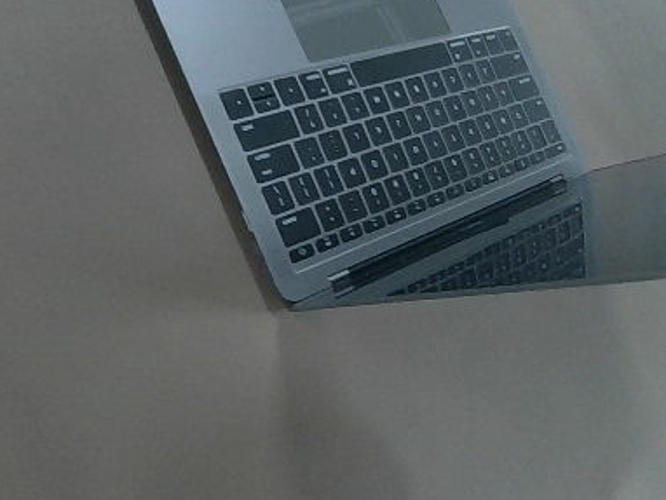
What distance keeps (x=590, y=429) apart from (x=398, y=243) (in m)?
0.19

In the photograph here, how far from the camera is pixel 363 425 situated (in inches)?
16.92

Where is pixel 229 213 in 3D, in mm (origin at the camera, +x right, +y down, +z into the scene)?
(-54, -19, 416)

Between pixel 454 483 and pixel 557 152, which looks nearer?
pixel 454 483

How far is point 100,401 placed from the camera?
0.35 meters

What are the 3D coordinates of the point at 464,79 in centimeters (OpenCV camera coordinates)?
(8.8, -11.5, 55.4)

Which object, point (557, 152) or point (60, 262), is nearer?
point (60, 262)

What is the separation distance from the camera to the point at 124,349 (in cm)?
36.0

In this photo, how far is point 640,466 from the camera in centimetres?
56.1

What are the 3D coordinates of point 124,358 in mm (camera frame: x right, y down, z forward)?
(-94, 49, 358)

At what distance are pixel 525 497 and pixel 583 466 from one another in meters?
0.06

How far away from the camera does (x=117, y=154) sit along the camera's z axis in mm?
387

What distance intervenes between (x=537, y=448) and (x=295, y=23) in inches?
11.62

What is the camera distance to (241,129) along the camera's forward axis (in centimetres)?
42.6

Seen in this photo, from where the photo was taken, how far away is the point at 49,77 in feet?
1.24

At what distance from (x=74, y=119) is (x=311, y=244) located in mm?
137

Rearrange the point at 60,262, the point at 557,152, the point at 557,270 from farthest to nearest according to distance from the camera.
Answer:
the point at 557,152
the point at 60,262
the point at 557,270

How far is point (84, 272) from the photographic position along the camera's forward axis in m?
0.36

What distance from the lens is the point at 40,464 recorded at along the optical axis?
0.32 metres

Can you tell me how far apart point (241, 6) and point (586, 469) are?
1.167 feet

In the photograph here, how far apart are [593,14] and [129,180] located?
47.8cm

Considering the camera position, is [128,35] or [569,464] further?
[569,464]

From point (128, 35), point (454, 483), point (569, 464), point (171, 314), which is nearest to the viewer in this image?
point (171, 314)
